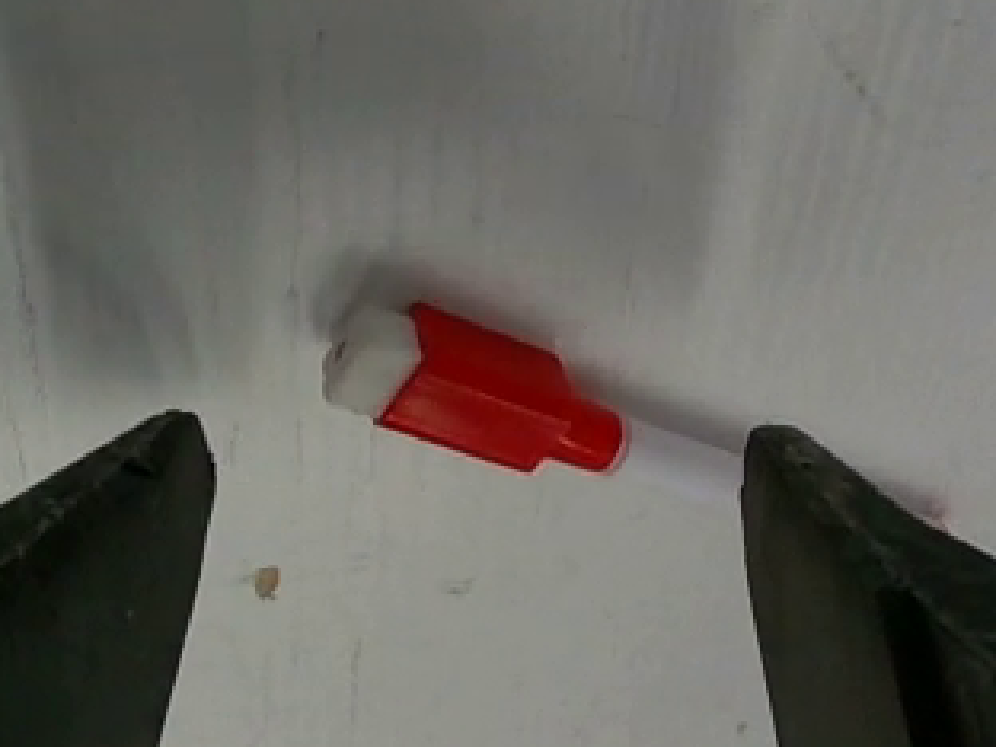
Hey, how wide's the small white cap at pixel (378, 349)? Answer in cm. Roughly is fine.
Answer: 1 centimetre
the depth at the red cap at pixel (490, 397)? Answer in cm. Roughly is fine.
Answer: 16 centimetres
